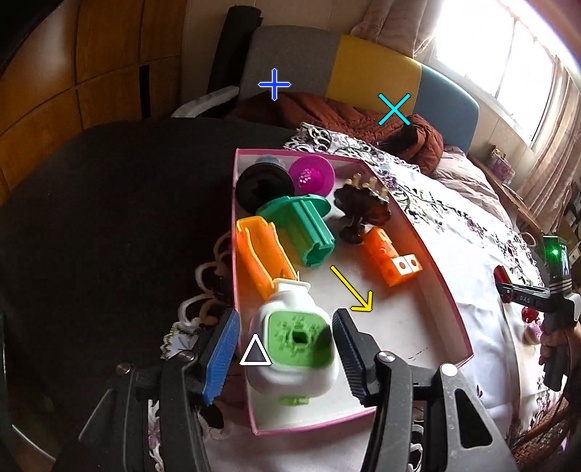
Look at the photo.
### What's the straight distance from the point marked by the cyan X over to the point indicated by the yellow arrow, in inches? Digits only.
36.7

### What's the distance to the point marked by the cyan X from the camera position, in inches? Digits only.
28.2

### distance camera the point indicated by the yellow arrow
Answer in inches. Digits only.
7.1

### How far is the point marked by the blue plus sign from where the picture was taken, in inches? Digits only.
29.5

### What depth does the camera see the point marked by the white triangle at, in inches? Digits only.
4.0

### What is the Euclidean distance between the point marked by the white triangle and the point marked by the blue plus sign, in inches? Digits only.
39.5

